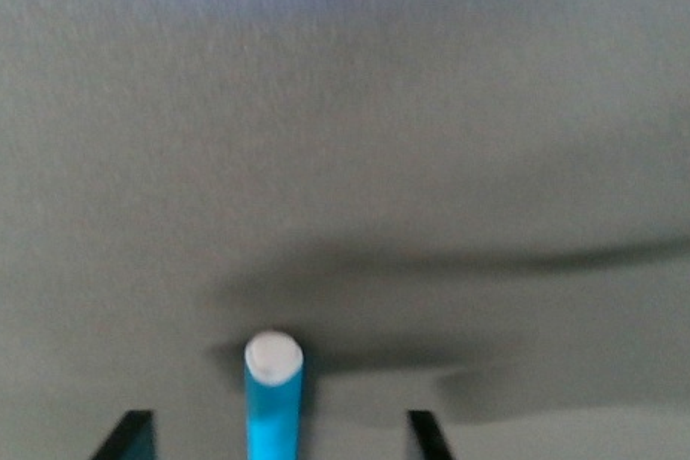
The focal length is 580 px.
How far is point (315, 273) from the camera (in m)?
0.136
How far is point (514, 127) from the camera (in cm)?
10.6
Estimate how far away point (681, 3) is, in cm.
8.9
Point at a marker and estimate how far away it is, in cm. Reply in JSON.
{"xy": [274, 454], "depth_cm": 16.5}
